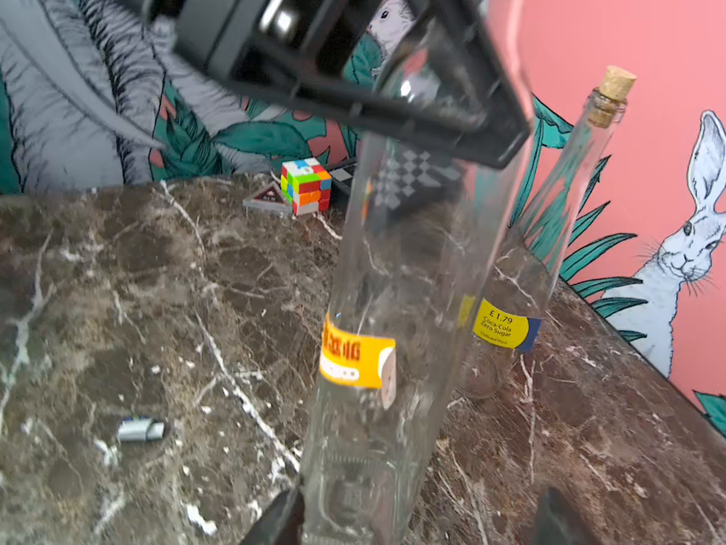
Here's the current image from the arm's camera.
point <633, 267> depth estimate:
22.9 in
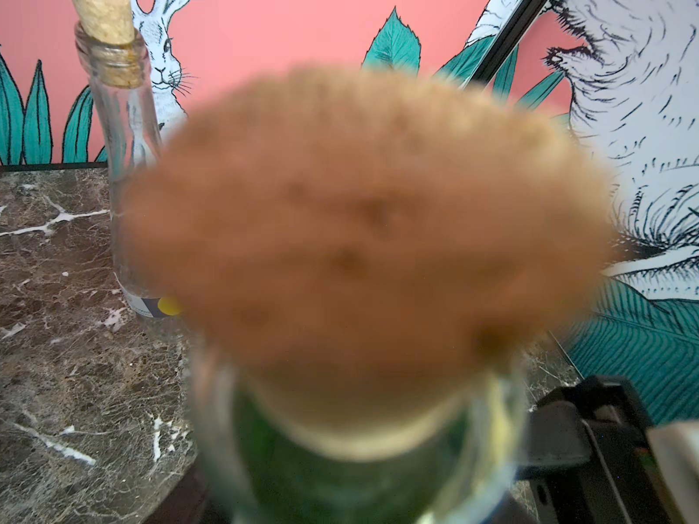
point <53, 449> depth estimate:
11.0 in
